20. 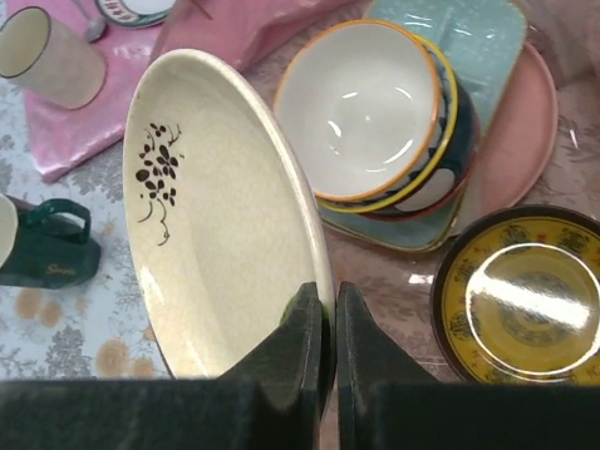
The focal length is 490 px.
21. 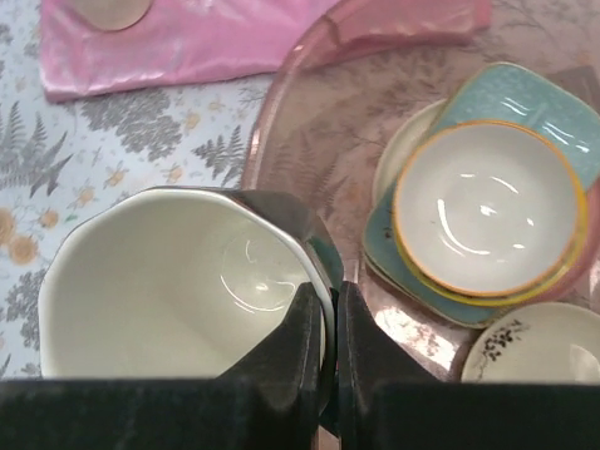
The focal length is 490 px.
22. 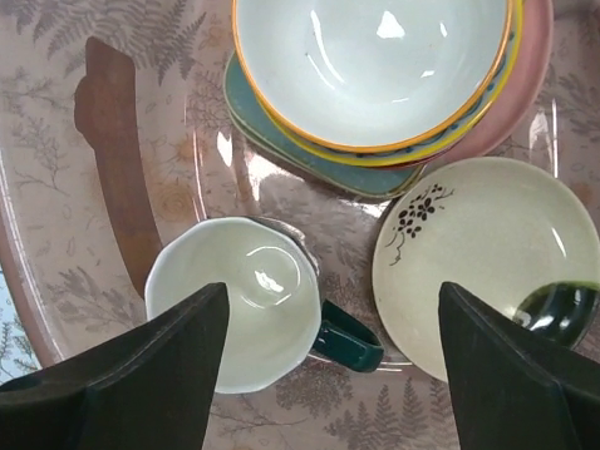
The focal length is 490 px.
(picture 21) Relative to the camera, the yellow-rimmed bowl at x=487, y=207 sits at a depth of 31 cm.
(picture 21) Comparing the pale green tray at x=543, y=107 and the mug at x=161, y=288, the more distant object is the pale green tray.
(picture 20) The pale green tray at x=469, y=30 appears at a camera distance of 39 cm.
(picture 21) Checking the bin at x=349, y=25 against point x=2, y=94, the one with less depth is the bin at x=349, y=25.
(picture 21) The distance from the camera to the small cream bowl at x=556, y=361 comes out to 39 cm.
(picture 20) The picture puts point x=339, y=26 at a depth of 31 cm.
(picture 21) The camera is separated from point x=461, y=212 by 31 cm.
